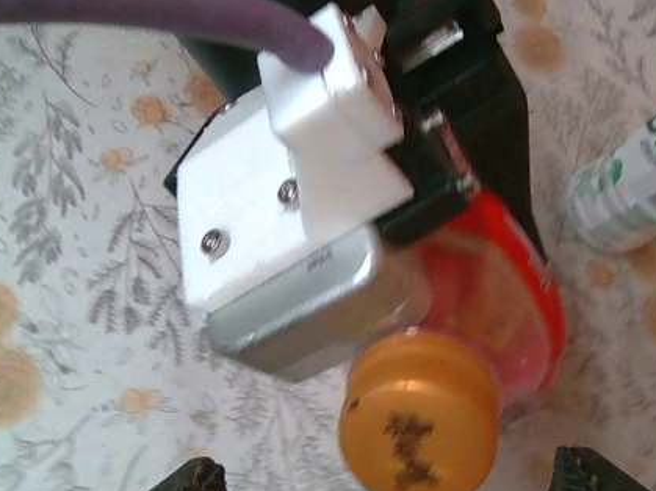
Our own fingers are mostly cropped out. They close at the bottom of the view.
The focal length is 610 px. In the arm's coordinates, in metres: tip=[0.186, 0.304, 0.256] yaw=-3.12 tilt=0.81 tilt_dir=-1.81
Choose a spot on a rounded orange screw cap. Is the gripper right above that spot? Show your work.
Rounded orange screw cap: pixel (417, 437)
Where the gripper would land: (368, 480)
Gap right in the image ~ 0.008 m
Gap up in the image ~ 0.007 m
Image right, in the arm's axes = (cos(yaw), sin(yaw)) = (cos(-3.12), sin(-3.12)) = (-1.000, -0.022)
Image up, in the arm's axes = (-sin(yaw), cos(yaw)) = (0.022, -1.000)
Move = gap right * image right + gap up * image up = 0.008 * (-1.000, -0.022) + 0.007 * (0.022, -1.000) = (-0.008, -0.007) m
New position = tip + move = (0.186, 0.304) + (-0.008, -0.007) = (0.178, 0.297) m
Distance to move = sqrt((-0.008)**2 + (-0.007)**2) = 0.011 m
Lined up (within 0.02 m)? 0.011 < 0.02, so yes
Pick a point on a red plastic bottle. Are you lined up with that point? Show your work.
Red plastic bottle: pixel (511, 304)
Where the gripper would land: (368, 480)
Gap right in the image ~ 0.038 m
Gap up in the image ~ 0.038 m
Image right, in the arm's axes = (cos(yaw), sin(yaw)) = (cos(-3.12), sin(-3.12)) = (-1.000, -0.022)
Image up, in the arm's axes = (-sin(yaw), cos(yaw)) = (0.022, -1.000)
Move = gap right * image right + gap up * image up = 0.038 * (-1.000, -0.022) + 0.038 * (0.022, -1.000) = (-0.037, -0.039) m
New position = tip + move = (0.186, 0.304) + (-0.037, -0.039) = (0.149, 0.265) m
Distance to move = sqrt((-0.037)**2 + (-0.039)**2) = 0.054 m
Lined up (within 0.02 m)? 0.054 >= 0.02, so no
